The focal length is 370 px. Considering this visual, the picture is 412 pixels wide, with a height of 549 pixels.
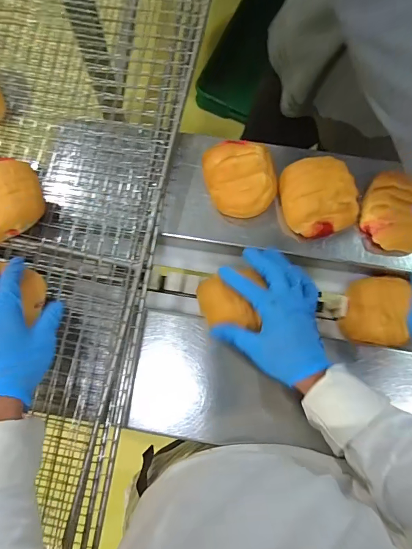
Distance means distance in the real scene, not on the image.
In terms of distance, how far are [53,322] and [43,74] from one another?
36.7 cm

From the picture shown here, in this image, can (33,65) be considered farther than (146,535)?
Yes

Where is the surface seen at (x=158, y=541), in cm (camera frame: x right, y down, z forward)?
(-3.9, 21.4, 27.7)

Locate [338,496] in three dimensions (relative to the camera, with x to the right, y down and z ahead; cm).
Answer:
(12.4, 21.1, 34.4)

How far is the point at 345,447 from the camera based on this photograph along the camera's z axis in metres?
0.377

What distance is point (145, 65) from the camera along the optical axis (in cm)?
53.3

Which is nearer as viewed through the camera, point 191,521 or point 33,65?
point 191,521

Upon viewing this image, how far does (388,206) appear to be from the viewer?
48.7cm

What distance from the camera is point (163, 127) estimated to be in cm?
51.3

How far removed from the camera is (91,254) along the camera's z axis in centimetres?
46.2

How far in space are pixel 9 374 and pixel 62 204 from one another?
23.8 centimetres

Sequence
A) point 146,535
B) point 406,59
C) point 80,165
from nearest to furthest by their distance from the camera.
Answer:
point 146,535 → point 406,59 → point 80,165

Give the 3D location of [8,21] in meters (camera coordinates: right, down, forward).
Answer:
(-0.288, -0.362, 0.549)

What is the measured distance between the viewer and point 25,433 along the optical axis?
323mm

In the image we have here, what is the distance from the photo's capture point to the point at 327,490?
0.353m

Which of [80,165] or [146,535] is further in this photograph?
[80,165]

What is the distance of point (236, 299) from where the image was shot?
0.458 meters

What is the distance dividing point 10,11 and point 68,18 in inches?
3.33

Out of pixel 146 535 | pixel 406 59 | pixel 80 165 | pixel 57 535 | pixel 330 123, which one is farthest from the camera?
pixel 330 123

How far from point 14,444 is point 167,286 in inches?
11.34

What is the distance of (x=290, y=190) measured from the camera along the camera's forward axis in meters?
0.498

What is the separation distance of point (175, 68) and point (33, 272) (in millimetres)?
338

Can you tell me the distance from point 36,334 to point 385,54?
1.334 feet
